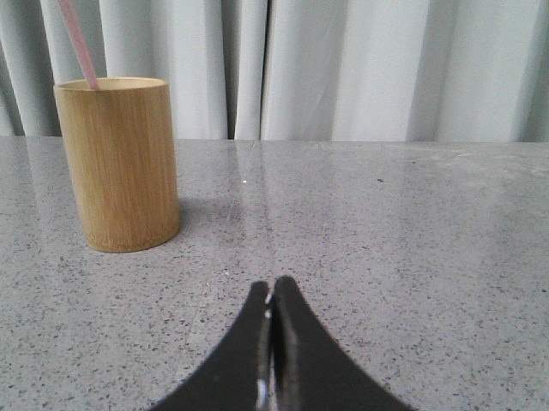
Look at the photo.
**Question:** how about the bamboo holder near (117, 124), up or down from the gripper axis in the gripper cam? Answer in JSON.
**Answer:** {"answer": "up"}

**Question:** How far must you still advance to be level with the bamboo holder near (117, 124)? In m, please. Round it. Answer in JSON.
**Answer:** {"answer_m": 0.20}

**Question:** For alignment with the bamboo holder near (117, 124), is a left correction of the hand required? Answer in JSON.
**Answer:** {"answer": true}

